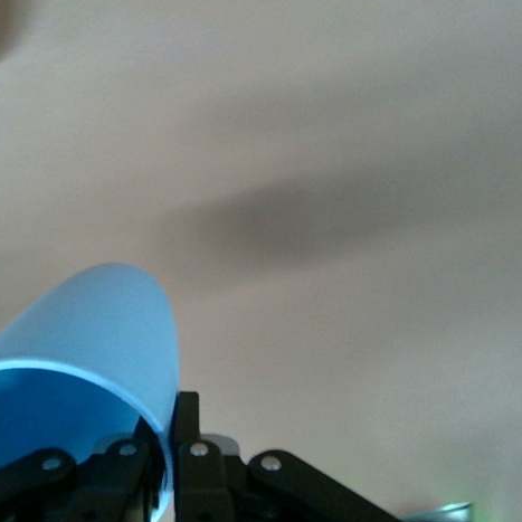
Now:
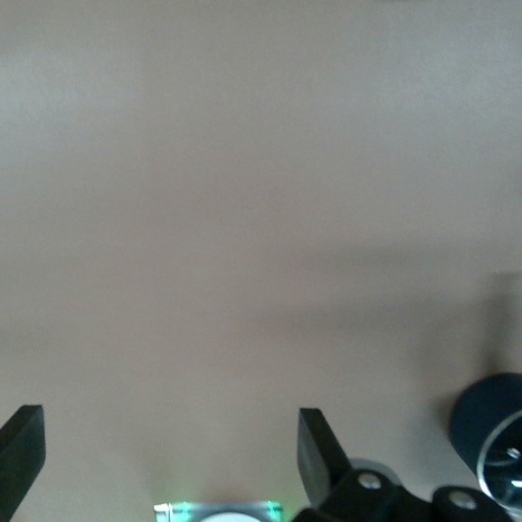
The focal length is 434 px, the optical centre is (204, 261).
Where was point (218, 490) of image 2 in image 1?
[402, 502]
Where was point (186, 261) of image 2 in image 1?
[362, 275]
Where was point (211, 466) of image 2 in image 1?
[394, 482]
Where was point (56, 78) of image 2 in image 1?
[159, 61]
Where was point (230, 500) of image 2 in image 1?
[415, 508]
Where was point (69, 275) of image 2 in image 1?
[212, 322]
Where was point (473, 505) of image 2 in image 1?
on the gripper
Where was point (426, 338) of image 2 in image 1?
out of view
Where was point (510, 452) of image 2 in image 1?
out of view
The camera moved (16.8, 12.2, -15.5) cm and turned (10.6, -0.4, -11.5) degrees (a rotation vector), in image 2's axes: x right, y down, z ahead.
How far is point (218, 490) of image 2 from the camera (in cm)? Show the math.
Match in image 1: (402, 502)
Lens distortion: small
With the camera's turn undone = (402, 502) rotated by (-10.6, 0.4, 11.5) degrees = (366, 664)
Parallax in y = 664 - 490 = 174 px
Pixels from centre = 664 - 261 = 403 px
Depth = (focal length * move down - pixels from centre * move ahead) / parallax = (434 * 12.2 - 403 * (-15.5)) / 174 = (5294.8 - (-6246.5)) / 174 = 11541.3 / 174 = 66.3 cm
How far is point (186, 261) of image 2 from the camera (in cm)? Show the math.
Match in image 1: (362, 275)
Lens distortion: small
With the camera's turn undone = (362, 275) rotated by (-10.6, 0.4, 11.5) degrees = (356, 389)
Parallax in x = 356 - 186 = 170 px
Pixels from centre = 356 - 204 = 152 px
Depth = (focal length * move right - pixels from centre * move ahead) / parallax = (434 * 16.8 - 152 * (-15.5)) / 170 = (7291.2 - (-2356)) / 170 = 9647.2 / 170 = 56.7 cm
